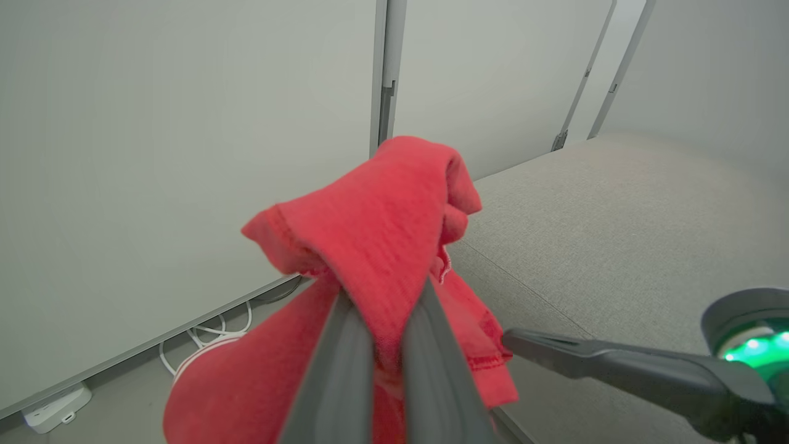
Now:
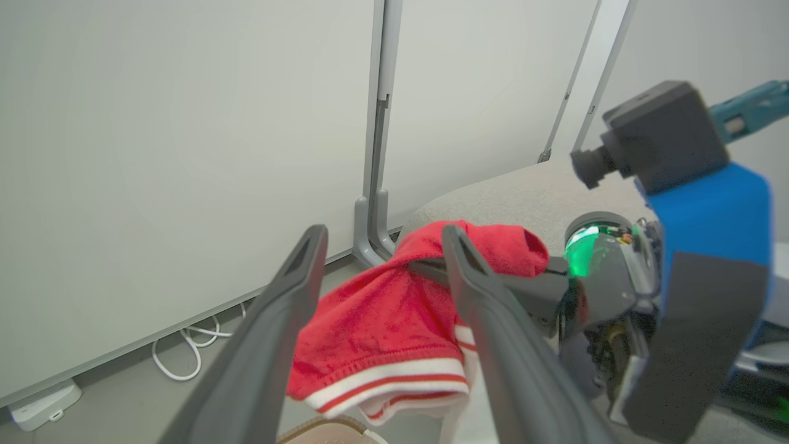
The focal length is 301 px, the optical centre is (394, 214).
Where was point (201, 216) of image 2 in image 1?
[199, 219]
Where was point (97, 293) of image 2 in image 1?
[98, 301]
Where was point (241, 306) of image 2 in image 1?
[247, 303]
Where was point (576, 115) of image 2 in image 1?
[596, 94]
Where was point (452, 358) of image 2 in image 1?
out of view
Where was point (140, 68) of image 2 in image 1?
[118, 68]
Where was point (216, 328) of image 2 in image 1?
[221, 326]
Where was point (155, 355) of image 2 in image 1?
[162, 355]
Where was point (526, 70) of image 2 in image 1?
[544, 47]
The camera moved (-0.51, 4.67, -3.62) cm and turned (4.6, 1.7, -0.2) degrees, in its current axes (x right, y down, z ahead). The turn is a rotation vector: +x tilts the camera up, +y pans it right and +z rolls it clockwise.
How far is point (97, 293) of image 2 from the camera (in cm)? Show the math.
Same point in image 1: (98, 301)
Lens distortion: too large to triangulate
Depth by eye ≈ 48.4 cm
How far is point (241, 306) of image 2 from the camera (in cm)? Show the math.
Same point in image 1: (247, 303)
Lens distortion: small
Corrected for the turn = (247, 303) rotated by (-4.6, -1.7, 0.2) degrees = (231, 331)
Parallax in y = 331 − 306 = 25 px
Pixels from centre = 331 − 214 = 117 px
Depth = (focal length × move down − pixels from centre × move ahead) / parallax = (301 × 4.67 − 117 × (-3.62)) / 25 = (1405.67 − (-423.54)) / 25 = 1829.21 / 25 = 73.2 cm
